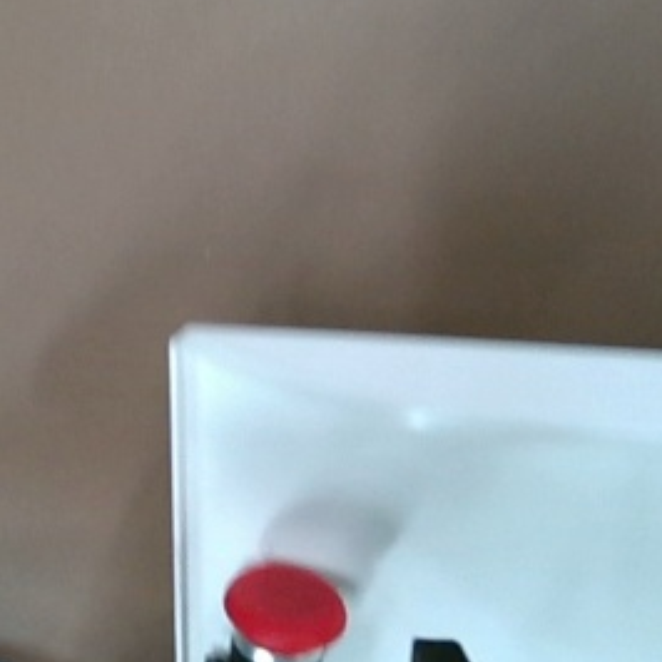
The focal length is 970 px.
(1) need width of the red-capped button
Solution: 1.5 inches
